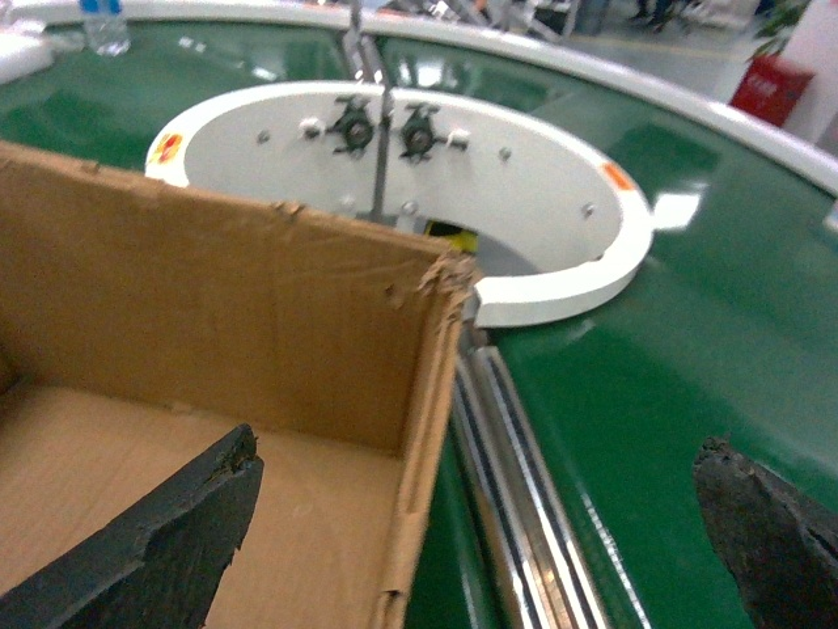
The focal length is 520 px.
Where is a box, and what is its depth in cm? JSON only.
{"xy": [198, 302], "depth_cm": 31.1}
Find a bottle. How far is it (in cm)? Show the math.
Pixel: (106, 24)
Opposite edges: (85, 30), (125, 22)
Size in the image = √((125 - 85)² + (30 - 22)²) = 41 px
Physical size ≈ 7.1 cm
Distance from the camera = focal length · physical size / size in the image = 520 · 7.1 / 41 = 90.0 cm
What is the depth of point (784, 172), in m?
1.008
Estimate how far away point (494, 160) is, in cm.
88.9
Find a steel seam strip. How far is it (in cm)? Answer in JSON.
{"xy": [524, 498], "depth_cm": 39.7}
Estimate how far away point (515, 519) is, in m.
0.380
